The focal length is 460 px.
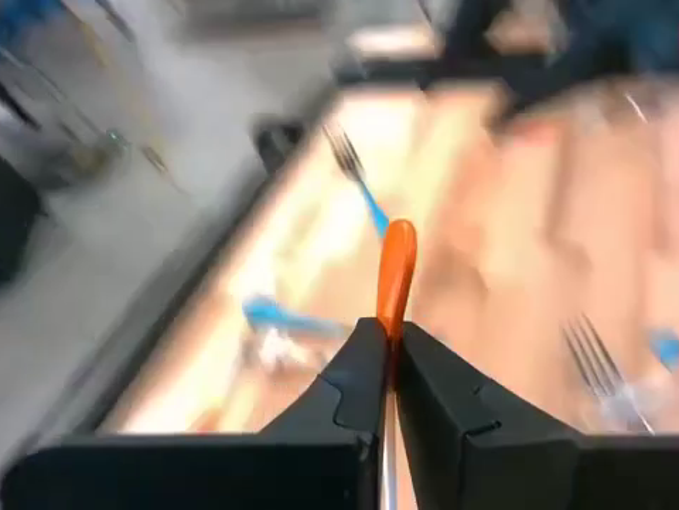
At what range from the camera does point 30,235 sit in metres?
2.283

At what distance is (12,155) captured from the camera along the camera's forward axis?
2.847m

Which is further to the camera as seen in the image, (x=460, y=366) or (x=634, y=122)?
(x=634, y=122)

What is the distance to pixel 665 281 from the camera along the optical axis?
0.354 m

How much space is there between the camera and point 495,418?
61mm

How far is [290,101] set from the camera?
260.0cm

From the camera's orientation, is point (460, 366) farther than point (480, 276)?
No

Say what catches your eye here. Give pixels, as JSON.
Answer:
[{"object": "orange-handled fork", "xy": [395, 276]}]

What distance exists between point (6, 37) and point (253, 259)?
316.7cm

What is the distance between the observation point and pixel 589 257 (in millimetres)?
388

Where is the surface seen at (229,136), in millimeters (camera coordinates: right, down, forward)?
(-595, -642, 2503)

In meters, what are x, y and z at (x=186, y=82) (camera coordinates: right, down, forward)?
(-1.052, -1.178, 3.157)

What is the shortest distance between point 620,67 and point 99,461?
0.237 m

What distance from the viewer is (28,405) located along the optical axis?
5.220 feet

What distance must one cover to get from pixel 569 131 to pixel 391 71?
0.278m

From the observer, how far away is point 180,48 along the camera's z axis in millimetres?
3644

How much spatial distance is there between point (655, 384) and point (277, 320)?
30.1 cm

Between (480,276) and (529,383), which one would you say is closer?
(529,383)
